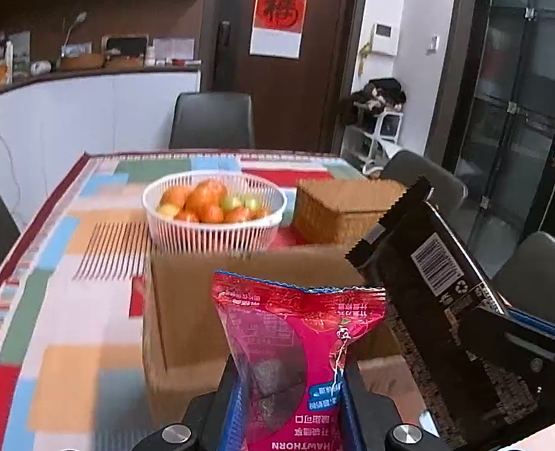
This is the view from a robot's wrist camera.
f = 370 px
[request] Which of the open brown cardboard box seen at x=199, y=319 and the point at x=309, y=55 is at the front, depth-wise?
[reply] The open brown cardboard box seen at x=199, y=319.
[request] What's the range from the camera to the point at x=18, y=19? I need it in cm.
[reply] 158 cm.
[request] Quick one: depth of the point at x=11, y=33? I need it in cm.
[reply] 160 cm.
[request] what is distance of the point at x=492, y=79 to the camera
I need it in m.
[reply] 1.56 m.
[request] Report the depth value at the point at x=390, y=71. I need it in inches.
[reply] 91 in.
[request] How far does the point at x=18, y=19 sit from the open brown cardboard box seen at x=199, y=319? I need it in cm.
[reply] 236 cm.
